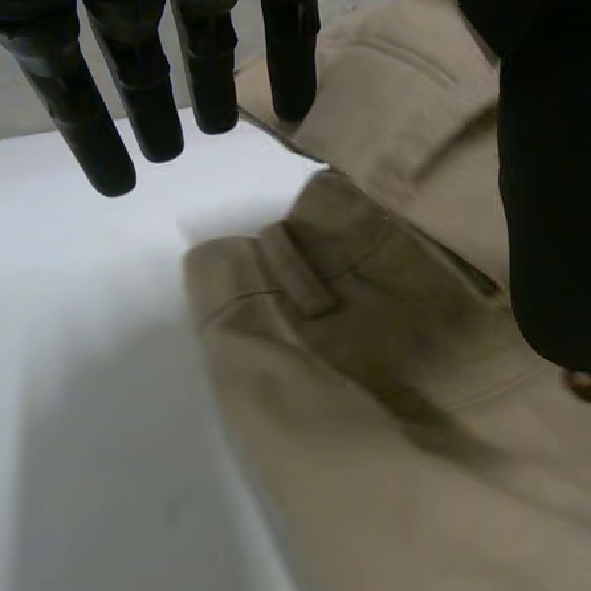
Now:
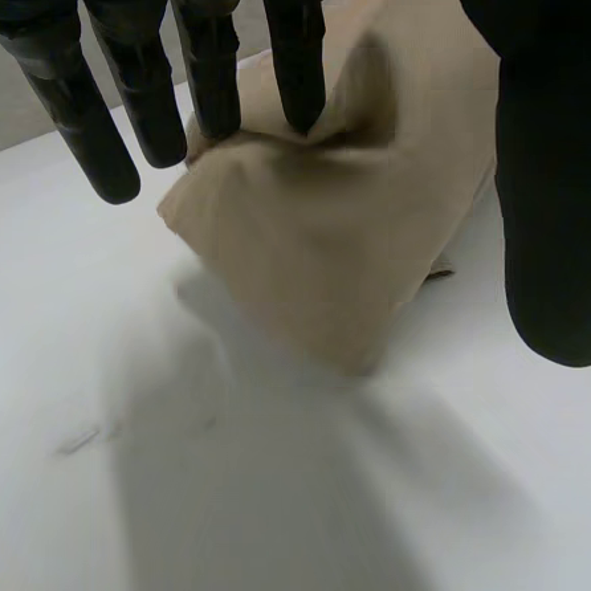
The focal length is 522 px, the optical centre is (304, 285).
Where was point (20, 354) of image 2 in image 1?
out of view
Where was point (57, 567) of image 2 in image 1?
out of view
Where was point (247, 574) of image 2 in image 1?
out of view
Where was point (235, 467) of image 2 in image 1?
out of view
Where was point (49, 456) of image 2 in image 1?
out of view
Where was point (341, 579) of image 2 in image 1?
out of view
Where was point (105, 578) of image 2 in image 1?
out of view
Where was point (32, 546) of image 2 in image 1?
out of view
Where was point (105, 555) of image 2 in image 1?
out of view
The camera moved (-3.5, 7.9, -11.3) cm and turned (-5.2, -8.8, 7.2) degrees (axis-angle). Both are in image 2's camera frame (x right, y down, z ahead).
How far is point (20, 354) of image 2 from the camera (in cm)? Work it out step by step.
In image 1: out of view, so can't triangulate
Depth ≈ 25.6 cm
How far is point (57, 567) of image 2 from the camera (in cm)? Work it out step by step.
In image 1: out of view, so can't triangulate
Depth ≈ 15.9 cm
